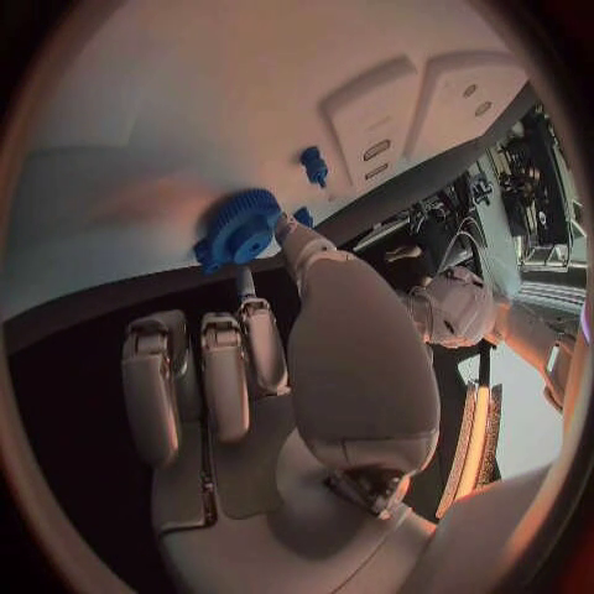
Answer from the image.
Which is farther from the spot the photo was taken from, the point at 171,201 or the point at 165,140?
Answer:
The point at 171,201
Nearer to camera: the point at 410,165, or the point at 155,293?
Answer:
The point at 410,165
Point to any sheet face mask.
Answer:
Not found
